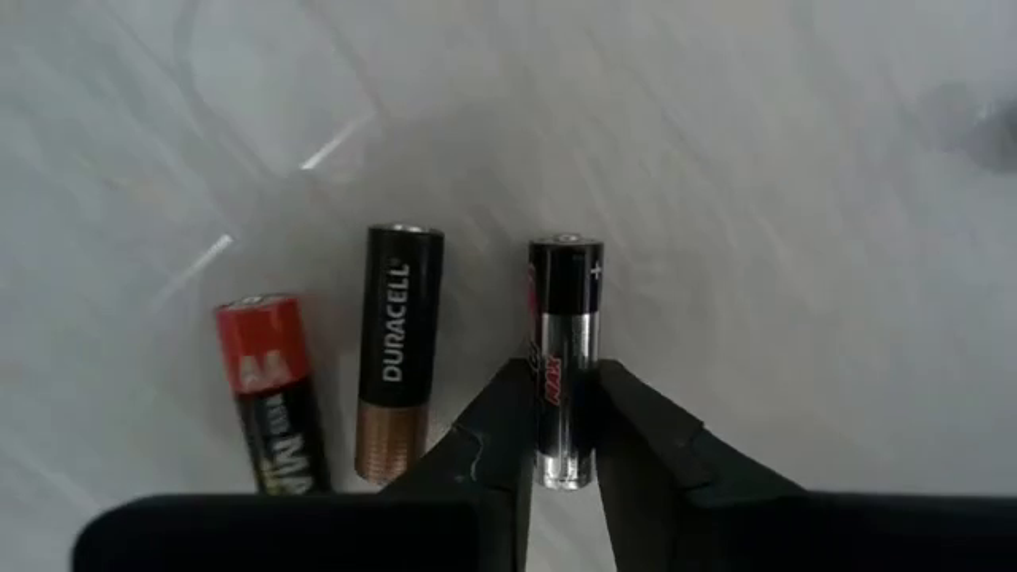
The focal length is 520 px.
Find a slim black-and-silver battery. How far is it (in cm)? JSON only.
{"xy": [564, 324], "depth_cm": 9.2}
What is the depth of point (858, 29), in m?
0.103
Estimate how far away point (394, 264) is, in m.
0.094
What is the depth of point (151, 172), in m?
0.098
